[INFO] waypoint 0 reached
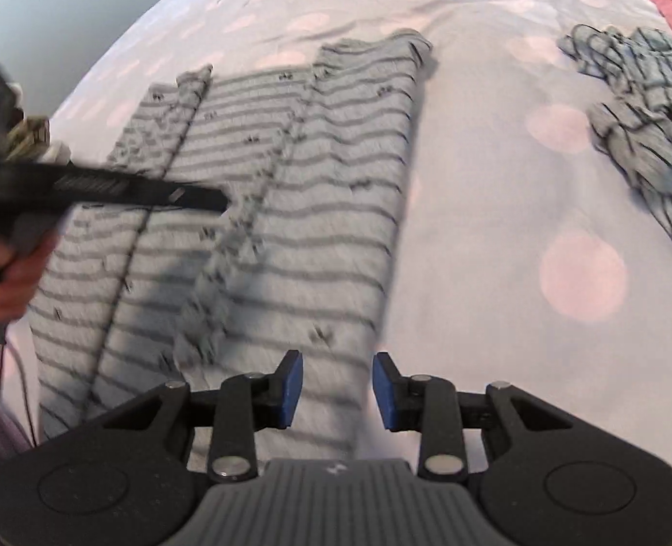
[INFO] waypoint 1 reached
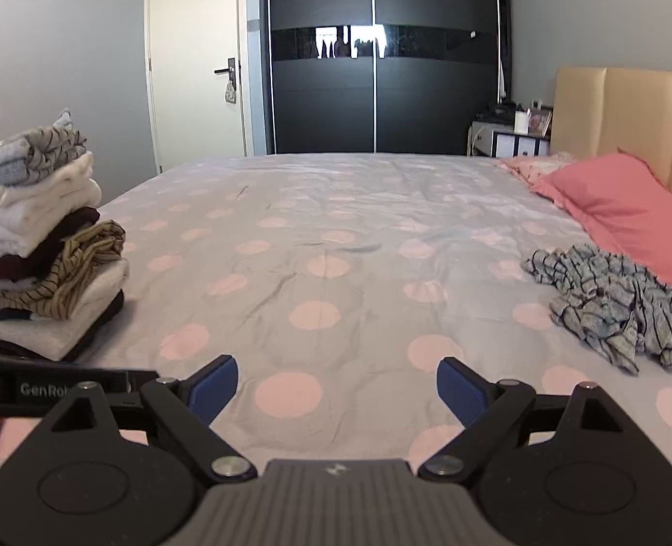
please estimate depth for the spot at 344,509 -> 46 millimetres
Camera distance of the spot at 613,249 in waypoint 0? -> 230 millimetres
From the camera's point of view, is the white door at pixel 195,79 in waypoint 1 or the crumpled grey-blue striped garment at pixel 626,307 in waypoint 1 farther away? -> the white door
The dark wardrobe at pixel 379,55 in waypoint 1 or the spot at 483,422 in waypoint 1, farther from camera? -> the dark wardrobe at pixel 379,55 in waypoint 1
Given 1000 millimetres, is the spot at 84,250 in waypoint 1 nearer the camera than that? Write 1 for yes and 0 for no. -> 1
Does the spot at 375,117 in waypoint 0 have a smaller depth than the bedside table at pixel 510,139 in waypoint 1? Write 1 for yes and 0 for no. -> 1
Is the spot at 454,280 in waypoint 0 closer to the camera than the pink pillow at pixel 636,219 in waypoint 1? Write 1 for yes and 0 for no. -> 1
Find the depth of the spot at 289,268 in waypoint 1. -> 645 millimetres
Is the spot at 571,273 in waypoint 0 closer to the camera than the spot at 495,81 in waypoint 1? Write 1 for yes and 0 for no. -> 1
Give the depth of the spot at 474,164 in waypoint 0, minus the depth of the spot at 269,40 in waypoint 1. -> -1910 millimetres
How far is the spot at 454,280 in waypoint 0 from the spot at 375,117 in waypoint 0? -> 185 millimetres
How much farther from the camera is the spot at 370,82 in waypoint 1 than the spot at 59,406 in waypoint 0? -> 2004 millimetres
